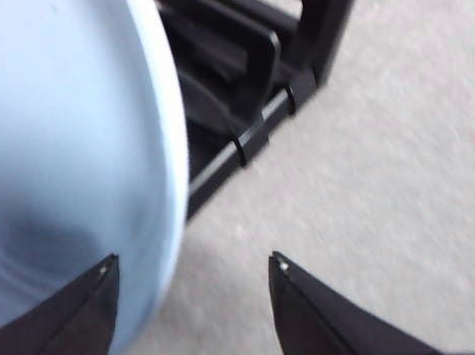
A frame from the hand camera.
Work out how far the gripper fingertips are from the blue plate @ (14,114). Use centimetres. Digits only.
9.4
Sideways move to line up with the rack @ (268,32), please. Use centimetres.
right: 3.6
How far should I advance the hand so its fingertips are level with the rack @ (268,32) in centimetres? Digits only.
11.8
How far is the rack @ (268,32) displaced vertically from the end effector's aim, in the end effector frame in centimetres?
up: 5.8
